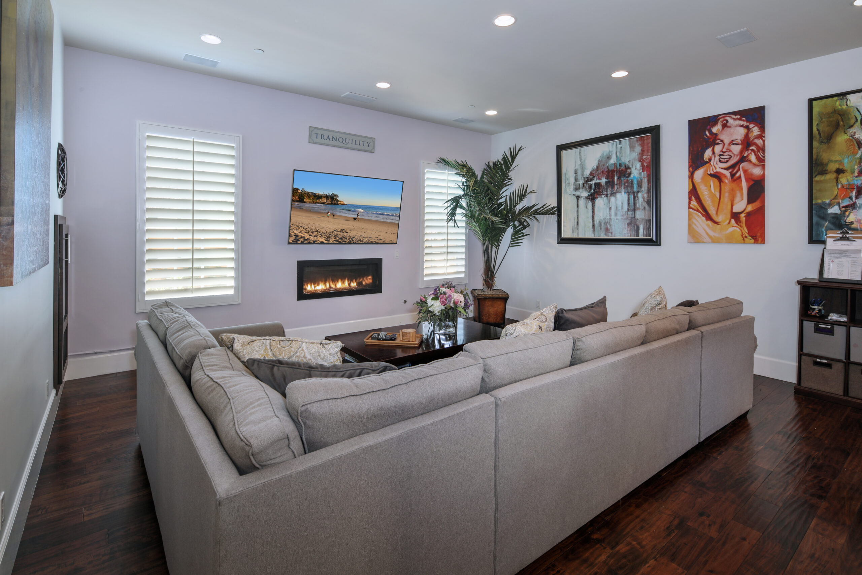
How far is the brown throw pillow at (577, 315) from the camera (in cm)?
251.4
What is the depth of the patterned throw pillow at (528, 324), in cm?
242.2
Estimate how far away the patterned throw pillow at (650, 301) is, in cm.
307.0
